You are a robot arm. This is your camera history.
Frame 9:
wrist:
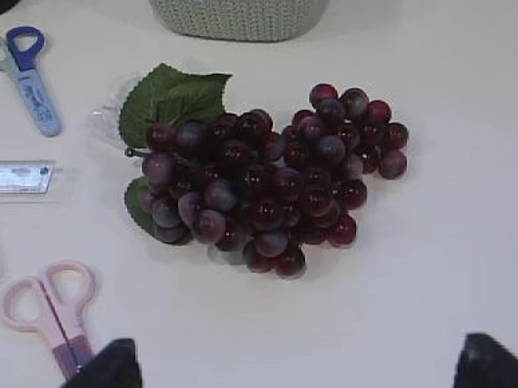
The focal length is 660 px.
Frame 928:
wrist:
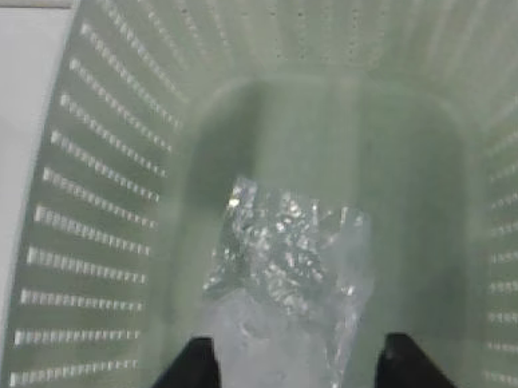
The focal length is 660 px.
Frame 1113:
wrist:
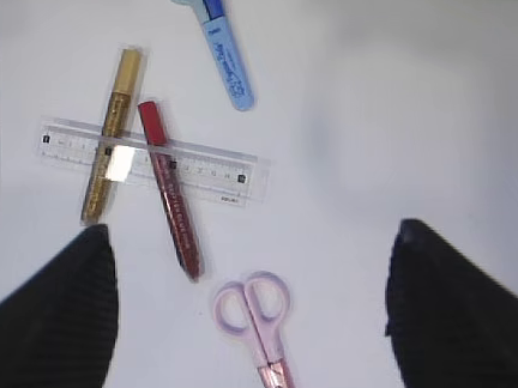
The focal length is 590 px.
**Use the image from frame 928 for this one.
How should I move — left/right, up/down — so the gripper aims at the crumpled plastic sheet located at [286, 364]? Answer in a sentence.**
0.001 meters to the left and 0.084 meters down should do it.

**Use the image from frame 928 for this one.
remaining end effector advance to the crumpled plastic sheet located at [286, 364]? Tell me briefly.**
0.108 meters forward.

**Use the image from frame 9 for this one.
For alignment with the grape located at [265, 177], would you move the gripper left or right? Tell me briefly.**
Left, that's it.

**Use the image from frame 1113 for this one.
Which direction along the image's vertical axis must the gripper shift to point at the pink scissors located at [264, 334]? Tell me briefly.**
Direction: down.

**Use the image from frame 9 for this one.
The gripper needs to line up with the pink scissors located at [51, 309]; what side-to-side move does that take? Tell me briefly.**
0.133 meters to the left, more or less.

